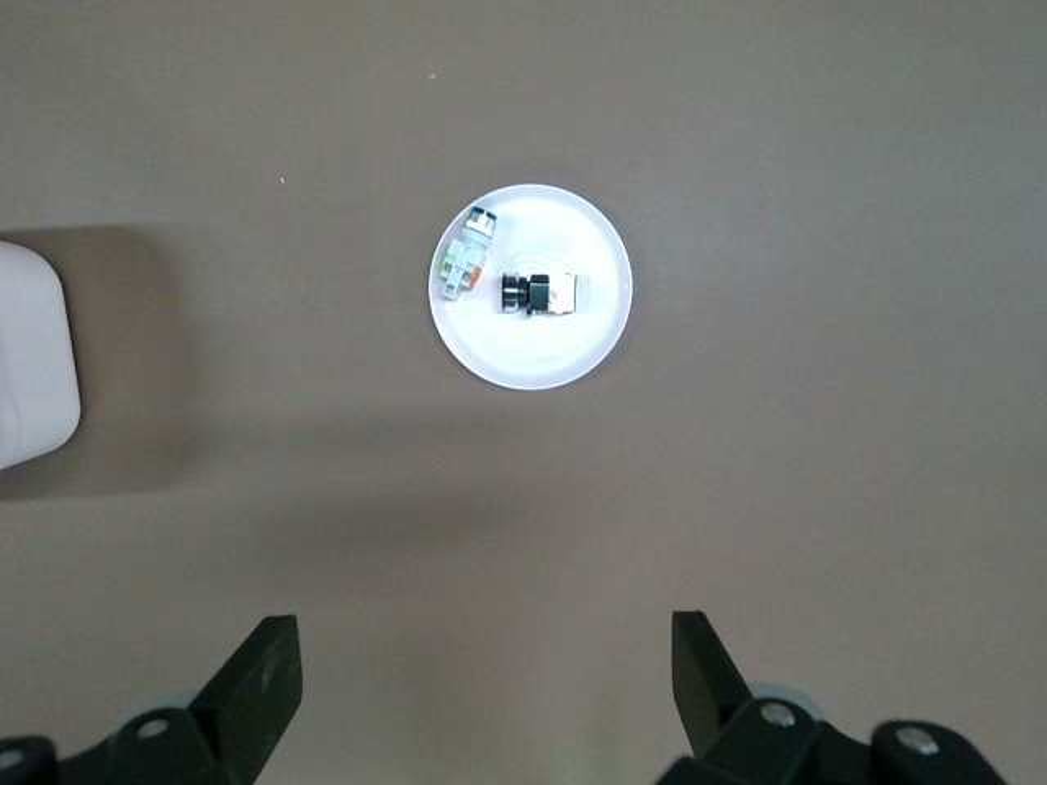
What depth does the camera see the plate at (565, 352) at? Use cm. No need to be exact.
Depth: 60 cm.
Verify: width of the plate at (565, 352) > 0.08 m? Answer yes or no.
Yes.
